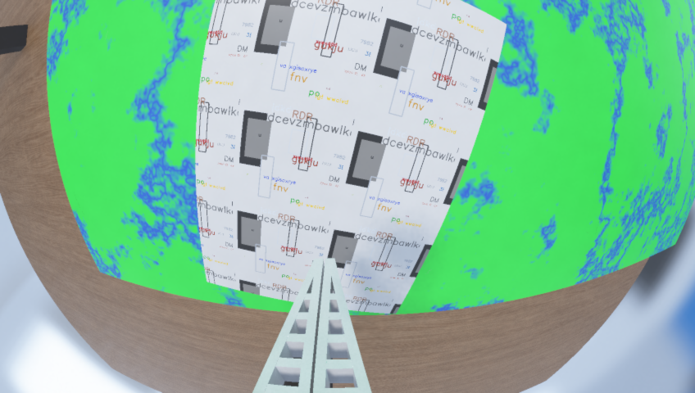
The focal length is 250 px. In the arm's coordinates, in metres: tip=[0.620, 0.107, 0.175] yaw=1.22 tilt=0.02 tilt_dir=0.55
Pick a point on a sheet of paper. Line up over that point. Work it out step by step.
Sheet of paper: at (336, 138)
Where the gripper would land: (329, 197)
Error right in the picture ≈ 0.007 m
Error up in the picture ≈ 0.044 m
Picture right, in the arm's axes = (cos(yaw), sin(yaw)) = (cos(1.22), sin(1.22)) = (0.344, 0.939)
Picture up, in the arm's axes = (-sin(yaw), cos(yaw)) = (-0.939, 0.344)
Move = error right × picture right + error up × picture up = 0.007 × (0.344, 0.939) + 0.044 × (-0.939, 0.344) = (-0.039, 0.022) m
Target = tip + move = (0.620, 0.107) + (-0.039, 0.022) = (0.581, 0.129) m
Distance to move = √((-0.039)² + 0.022²) = 0.045 m
Lined up to begin with (within 0.02 m)? 0.045 ≥ 0.02, so no
